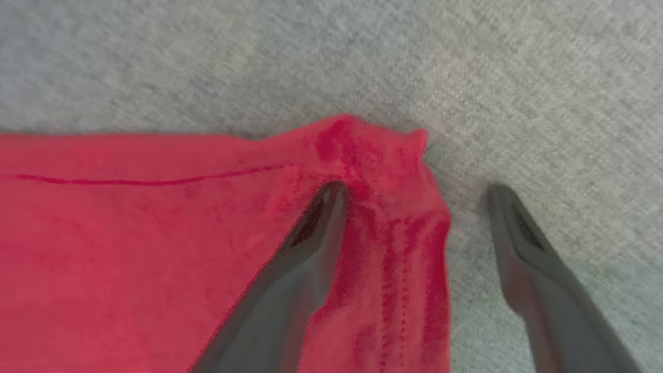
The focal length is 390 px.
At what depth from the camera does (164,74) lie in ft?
0.29

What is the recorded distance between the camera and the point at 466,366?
10.4 cm

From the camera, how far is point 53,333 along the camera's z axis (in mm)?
113

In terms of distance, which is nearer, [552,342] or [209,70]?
[552,342]

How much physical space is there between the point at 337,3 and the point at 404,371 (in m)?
0.09

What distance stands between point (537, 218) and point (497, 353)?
0.04 meters

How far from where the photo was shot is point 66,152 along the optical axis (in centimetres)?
9.7

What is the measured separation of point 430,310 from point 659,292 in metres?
0.06

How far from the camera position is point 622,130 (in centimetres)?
7.7

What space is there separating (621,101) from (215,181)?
9.4 centimetres

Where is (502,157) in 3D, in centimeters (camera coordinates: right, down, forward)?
(3.9, -0.6, 8.3)

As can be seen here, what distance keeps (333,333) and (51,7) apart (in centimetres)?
9.7

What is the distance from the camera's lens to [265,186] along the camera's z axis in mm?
94

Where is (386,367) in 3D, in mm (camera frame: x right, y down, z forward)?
(15, 48, 105)

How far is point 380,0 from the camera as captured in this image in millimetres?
76

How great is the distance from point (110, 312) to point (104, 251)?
0.057 feet

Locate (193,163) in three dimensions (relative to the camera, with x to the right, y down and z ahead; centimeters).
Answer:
(-3.0, -0.5, 9.4)

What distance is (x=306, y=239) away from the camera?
8.2 cm

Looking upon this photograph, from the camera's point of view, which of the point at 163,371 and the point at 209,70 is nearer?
the point at 209,70

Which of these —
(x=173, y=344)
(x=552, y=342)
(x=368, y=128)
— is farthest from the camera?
(x=173, y=344)

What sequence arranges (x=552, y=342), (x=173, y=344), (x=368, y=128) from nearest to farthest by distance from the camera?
(x=552, y=342) < (x=368, y=128) < (x=173, y=344)

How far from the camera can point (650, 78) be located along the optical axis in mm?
73

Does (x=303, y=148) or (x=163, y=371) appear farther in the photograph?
(x=163, y=371)
